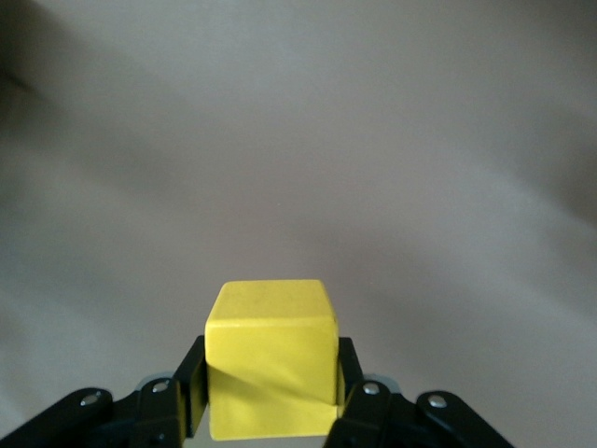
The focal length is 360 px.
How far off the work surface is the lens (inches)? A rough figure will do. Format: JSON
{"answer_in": 18}

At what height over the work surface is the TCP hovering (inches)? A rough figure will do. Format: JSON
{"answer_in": 12}

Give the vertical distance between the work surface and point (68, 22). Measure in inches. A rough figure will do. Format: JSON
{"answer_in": 0}

